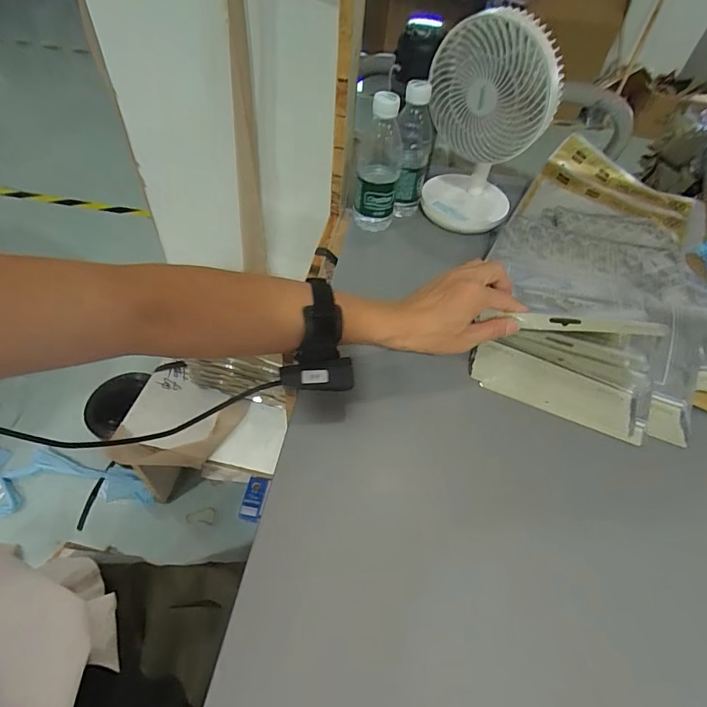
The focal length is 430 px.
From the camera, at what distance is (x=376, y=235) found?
0.63 metres

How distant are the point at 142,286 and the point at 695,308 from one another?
0.61 meters

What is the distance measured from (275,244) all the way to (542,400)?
0.51 metres

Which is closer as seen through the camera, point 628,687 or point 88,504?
point 628,687

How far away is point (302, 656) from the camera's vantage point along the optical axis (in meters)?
0.38

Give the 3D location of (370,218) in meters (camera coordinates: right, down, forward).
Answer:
(0.024, -0.194, 0.616)

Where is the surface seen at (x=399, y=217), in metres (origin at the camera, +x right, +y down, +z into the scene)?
(0.071, -0.210, 0.660)

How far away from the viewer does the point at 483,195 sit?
26.09 inches

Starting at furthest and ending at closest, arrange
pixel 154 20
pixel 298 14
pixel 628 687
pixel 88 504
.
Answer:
pixel 88 504, pixel 154 20, pixel 298 14, pixel 628 687

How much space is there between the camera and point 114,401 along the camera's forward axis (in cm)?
99.1

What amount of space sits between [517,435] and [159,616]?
1.321 ft

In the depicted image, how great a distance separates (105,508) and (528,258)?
3.467 feet

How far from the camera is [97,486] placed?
3.427 ft

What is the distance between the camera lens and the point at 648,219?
0.68 metres

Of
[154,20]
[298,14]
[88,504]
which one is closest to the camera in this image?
[298,14]

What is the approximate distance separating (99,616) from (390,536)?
273mm

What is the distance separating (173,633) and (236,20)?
0.69 meters

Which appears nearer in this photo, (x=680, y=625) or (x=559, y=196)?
(x=680, y=625)

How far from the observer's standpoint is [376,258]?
2.164 feet

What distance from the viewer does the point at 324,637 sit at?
1.260 ft

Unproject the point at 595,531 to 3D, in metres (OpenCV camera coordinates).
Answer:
(0.236, 0.173, 0.417)

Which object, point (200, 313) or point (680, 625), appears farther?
point (680, 625)

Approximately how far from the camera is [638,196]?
710 mm
